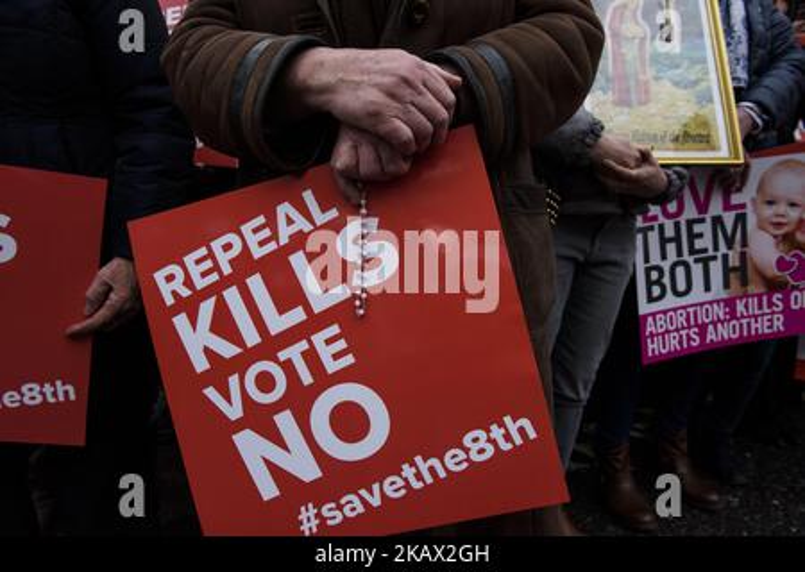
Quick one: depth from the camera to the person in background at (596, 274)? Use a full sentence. From the viewpoint of this photo, the person in background at (596, 274) is 2.55 m away.
